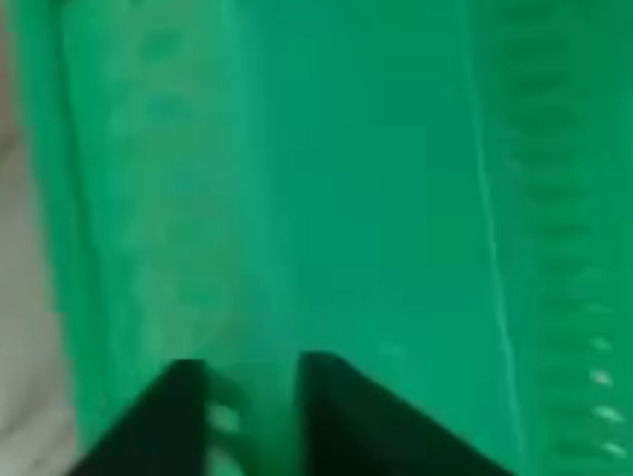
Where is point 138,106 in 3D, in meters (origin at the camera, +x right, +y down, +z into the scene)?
(-0.025, -0.018, 0.128)

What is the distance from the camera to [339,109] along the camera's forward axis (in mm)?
194

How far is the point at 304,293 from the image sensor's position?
0.632ft

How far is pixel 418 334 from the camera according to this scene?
0.207 m

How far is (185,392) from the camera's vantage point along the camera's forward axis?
0.300 ft

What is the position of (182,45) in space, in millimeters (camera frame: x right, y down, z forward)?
(-16, -23, 109)

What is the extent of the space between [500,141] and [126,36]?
0.349ft

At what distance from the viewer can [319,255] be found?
0.194 metres

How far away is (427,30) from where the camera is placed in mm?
202

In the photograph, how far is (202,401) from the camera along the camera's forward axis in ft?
0.298

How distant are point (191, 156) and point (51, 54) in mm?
58

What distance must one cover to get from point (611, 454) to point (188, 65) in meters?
0.141

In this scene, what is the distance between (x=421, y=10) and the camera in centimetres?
20.0

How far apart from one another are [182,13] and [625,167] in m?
0.119

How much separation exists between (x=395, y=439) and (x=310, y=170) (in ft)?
0.376

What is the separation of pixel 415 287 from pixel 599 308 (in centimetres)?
3.7

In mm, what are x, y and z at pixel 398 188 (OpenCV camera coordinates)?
(16, -10, 203)

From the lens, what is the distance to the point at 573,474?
0.706ft
